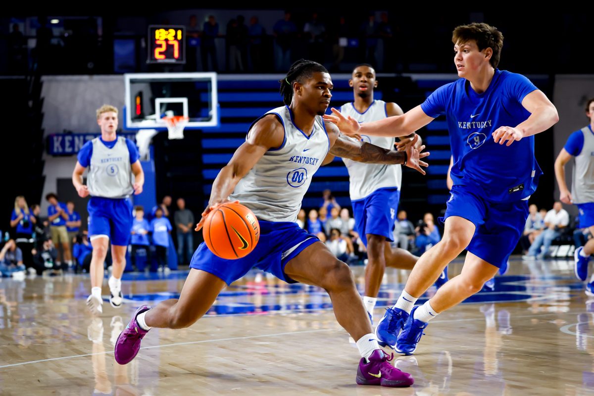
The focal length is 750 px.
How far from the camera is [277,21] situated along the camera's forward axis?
20.1 m

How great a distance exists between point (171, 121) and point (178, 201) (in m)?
2.02

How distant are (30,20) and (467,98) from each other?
62.9 ft

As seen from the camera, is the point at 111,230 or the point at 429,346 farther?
the point at 111,230

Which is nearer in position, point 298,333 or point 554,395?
point 554,395

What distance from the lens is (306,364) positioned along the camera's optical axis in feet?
15.2

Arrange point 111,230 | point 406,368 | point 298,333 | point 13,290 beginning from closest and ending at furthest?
1. point 406,368
2. point 298,333
3. point 111,230
4. point 13,290

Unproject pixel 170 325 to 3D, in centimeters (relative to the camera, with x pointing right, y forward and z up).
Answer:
(-72, 429, -73)

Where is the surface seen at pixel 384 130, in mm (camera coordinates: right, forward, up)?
(582, 4980, 448)

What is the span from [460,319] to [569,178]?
15.7 m

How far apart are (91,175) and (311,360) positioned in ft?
13.8

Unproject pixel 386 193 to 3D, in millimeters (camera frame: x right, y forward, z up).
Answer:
(768, 6426, 40)

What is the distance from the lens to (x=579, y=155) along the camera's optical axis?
8570 mm

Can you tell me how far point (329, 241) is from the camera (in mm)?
15836

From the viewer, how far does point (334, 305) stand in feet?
13.2

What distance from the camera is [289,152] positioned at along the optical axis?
4227 millimetres

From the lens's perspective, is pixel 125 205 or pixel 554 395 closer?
pixel 554 395

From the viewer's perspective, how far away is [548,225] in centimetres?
1708

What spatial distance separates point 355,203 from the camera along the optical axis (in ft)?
21.7

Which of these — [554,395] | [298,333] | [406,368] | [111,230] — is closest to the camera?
[554,395]

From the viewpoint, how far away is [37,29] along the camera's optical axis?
61.4ft

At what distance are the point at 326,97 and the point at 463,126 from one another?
982 mm

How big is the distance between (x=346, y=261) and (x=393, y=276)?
11.2 ft
